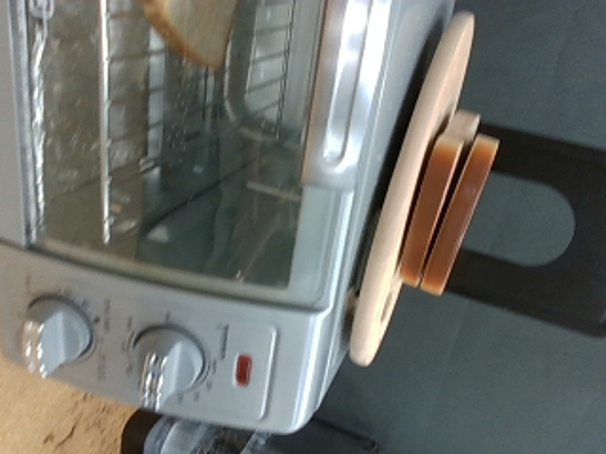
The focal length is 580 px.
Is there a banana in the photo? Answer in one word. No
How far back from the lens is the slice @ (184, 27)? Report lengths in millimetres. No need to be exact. roughly 270mm
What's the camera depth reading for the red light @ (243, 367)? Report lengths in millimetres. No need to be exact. roughly 295mm
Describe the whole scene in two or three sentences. A silver toaster oven with a glass door and two control knobs appears turned on its side in the view, with what looks like a piece of bread inside. A pale, flat, rounded board rests on top of the oven and holds brown-faced, slice-like pieces. A black gripper part with a rounded opening reaches in beside them against a dark background.
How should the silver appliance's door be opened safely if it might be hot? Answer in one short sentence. Pull it gently by the handle and keep clear of the glass.
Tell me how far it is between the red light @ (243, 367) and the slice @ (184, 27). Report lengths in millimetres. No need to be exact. roughly 168mm
